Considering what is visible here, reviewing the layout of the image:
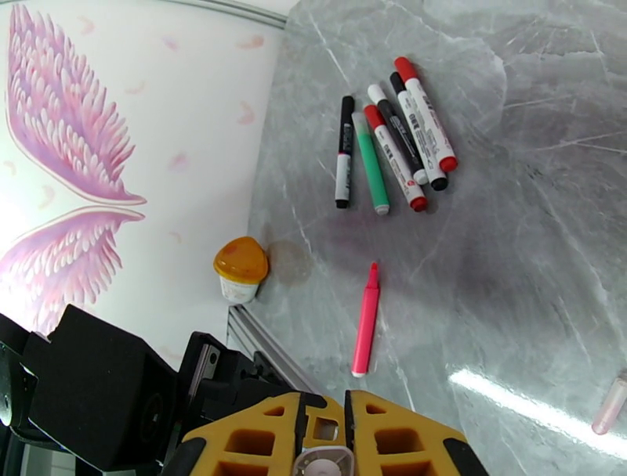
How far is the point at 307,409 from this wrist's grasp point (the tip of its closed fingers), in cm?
4.7

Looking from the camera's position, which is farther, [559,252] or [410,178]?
[410,178]

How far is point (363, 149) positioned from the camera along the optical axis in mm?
355

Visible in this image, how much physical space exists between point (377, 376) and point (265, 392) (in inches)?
8.66

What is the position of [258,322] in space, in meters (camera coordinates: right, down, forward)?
(-0.124, 0.160, 0.620)

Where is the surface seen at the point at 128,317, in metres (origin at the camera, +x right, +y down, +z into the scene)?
(-0.462, 0.184, 0.669)

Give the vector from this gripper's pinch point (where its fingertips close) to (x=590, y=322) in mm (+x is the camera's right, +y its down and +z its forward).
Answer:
(168, 4, 60)

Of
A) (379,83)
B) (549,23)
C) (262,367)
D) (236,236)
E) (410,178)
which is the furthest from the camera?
(236,236)

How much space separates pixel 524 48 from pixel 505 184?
120 mm

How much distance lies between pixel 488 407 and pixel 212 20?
0.869 m

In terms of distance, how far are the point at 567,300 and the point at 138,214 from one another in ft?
2.464

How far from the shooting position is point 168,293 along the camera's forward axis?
0.711 m

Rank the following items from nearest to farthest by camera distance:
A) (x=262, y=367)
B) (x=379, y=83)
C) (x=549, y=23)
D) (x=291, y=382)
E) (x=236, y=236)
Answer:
1. (x=549, y=23)
2. (x=379, y=83)
3. (x=291, y=382)
4. (x=262, y=367)
5. (x=236, y=236)

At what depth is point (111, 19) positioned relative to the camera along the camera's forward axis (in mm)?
502

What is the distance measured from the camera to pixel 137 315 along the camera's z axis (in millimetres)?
682

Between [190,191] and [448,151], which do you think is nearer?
[448,151]

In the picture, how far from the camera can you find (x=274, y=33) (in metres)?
0.705

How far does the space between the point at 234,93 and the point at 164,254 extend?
1.317 feet

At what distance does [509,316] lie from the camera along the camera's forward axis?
0.207 metres

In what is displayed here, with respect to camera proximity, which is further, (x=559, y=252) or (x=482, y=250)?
(x=482, y=250)

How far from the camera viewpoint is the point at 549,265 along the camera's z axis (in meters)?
0.184

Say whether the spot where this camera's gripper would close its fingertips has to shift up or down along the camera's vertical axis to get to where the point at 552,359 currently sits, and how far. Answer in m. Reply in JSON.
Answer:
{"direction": "down", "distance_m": 0.032}

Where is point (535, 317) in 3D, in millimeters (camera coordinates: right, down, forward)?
(147, 54, 189)

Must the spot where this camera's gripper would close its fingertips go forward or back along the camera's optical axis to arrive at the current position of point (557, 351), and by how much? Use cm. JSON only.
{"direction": "forward", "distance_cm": 7.8}

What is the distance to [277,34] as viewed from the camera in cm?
71.1

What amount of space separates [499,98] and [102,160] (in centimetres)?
72.7

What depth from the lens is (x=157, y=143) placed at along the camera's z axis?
2.097 ft
